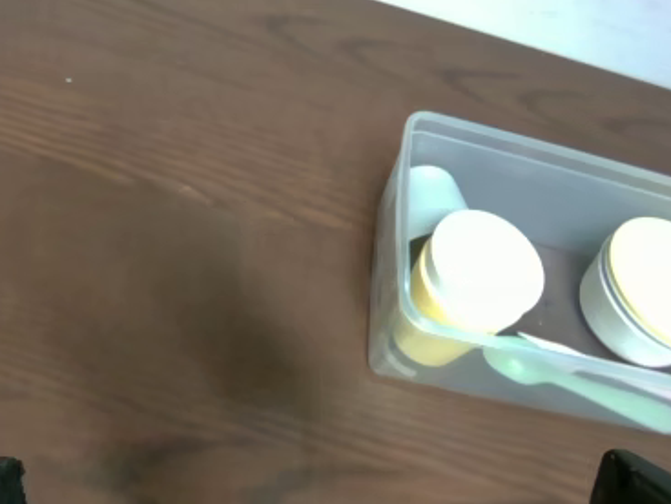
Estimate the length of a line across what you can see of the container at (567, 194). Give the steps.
Physical size ≈ 19.6 cm
Edges: (591, 418), (647, 172)
Apparent size = √((647 - 591)² + (418 - 172)²) = 252 px
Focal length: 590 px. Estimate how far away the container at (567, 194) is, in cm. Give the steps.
Distance from the camera = focal length · physical size / apparent size = 590 · 19.6 / 252 = 45.9 cm
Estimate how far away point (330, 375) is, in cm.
41.8
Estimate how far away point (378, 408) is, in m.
0.413
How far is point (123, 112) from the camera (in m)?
0.500
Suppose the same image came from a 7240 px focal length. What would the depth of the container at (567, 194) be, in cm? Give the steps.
Distance from the camera = focal length · physical size / apparent size = 7240 · 19.6 / 252 = 563.1 cm
